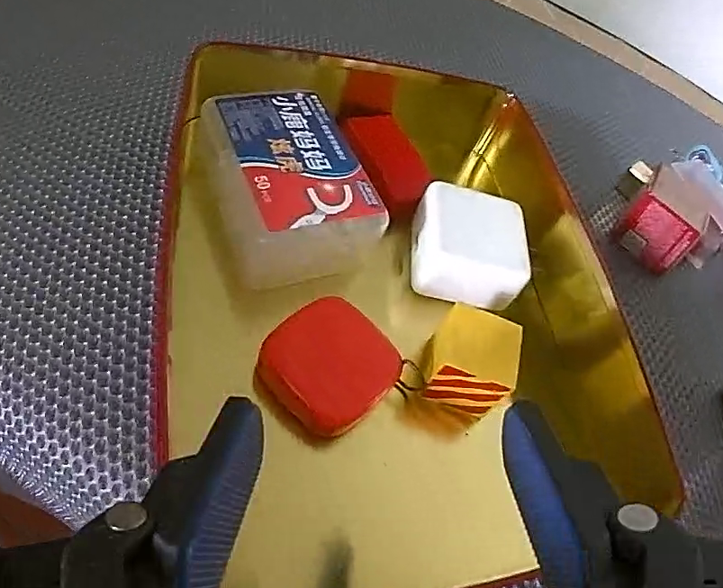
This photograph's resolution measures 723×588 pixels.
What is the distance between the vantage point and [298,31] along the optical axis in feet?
1.141

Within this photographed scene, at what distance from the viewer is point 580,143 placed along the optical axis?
0.357m

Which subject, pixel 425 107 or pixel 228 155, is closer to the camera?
pixel 228 155

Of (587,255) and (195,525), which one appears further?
(587,255)

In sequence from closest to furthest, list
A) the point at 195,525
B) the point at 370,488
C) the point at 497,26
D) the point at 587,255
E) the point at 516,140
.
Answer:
the point at 195,525 → the point at 370,488 → the point at 587,255 → the point at 516,140 → the point at 497,26

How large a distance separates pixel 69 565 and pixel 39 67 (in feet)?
1.017

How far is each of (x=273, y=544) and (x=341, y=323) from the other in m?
0.086

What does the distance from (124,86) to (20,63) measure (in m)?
0.078

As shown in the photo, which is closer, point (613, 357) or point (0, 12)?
point (613, 357)

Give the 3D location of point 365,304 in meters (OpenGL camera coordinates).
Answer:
(0.002, -0.005, -0.239)

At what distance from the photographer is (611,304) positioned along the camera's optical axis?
21.5 centimetres

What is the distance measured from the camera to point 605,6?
49.6cm

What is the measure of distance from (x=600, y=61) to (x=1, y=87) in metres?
0.486

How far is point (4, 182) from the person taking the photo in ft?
0.738

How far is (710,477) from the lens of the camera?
0.229m

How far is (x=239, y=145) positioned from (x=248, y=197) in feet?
0.086

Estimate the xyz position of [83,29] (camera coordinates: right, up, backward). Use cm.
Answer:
(-18.5, 17.0, -30.0)

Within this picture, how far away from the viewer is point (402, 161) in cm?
27.3

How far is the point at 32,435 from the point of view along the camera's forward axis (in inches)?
7.03

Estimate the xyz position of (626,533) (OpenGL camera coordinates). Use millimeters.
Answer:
(39, -37, -71)

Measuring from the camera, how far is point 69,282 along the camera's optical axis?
0.684 feet

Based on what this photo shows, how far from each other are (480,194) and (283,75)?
0.370 feet

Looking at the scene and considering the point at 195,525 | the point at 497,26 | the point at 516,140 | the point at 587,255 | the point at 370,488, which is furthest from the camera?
the point at 497,26
